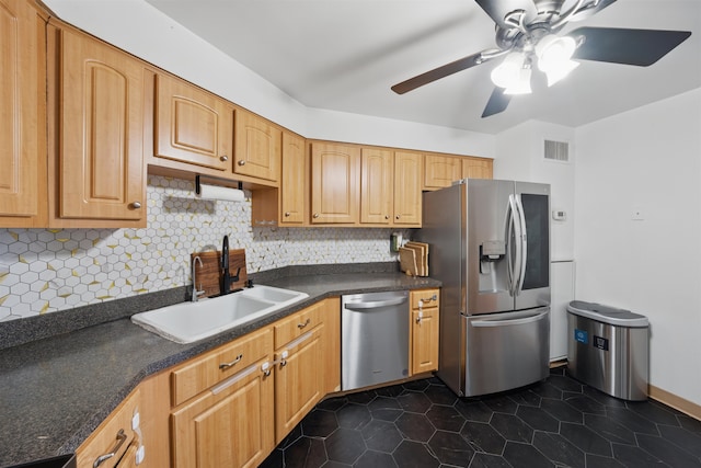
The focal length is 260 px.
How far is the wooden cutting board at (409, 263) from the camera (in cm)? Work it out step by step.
Edge pixels: (406, 247), (409, 276)
Physical span ≈ 29.0 cm
Span in pixels = sqrt((409 - 406)^2 + (276 - 247)^2) = 29 px
Distance = focal length * physical span / span in pixels = 260 * 29.0 / 29 = 260.0 cm
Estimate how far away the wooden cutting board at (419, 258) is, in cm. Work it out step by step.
Edge pixels: (420, 241), (420, 276)
Physical span ≈ 33.1 cm
Span in pixels = 276 - 241 = 35 px
Distance = focal length * physical span / span in pixels = 260 * 33.1 / 35 = 245.9 cm
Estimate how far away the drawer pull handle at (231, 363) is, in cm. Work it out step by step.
Edge pixels: (219, 368), (242, 356)
Physical span ≈ 12.0 cm
Span in pixels = sqrt((242 - 219)^2 + (368 - 356)^2) = 26 px
Distance = focal length * physical span / span in pixels = 260 * 12.0 / 26 = 120.0 cm
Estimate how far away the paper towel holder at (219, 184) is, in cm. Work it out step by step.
Edge pixels: (194, 184), (243, 191)
Physical span ≈ 27.9 cm
Span in pixels = sqrt((243 - 194)^2 + (191 - 184)^2) = 49 px
Distance = focal length * physical span / span in pixels = 260 * 27.9 / 49 = 148.0 cm
